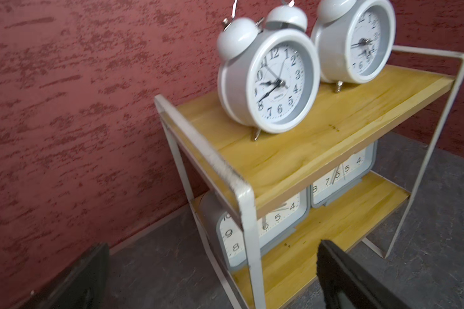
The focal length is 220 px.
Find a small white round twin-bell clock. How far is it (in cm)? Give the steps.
Pixel: (269, 69)
Endpoints: (219, 71), (314, 46)
Size in the image = √((314 - 219)² + (71 - 46)²) = 98 px
Real size ≈ 8.3 cm
Depth = focal length × real size / size in the image = 220 × 8.3 / 98 = 18.6 cm
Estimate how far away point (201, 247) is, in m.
0.487
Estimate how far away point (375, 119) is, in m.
0.205
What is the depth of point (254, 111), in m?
0.176
